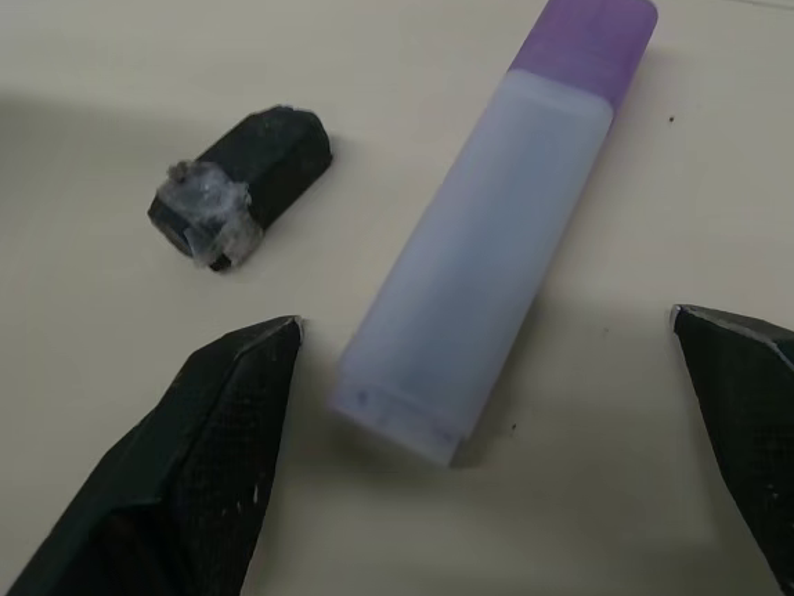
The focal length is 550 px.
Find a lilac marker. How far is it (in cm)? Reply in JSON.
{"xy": [477, 252], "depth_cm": 9.6}
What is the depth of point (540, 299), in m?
0.112
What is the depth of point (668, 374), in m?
0.105
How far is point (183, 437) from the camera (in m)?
0.062
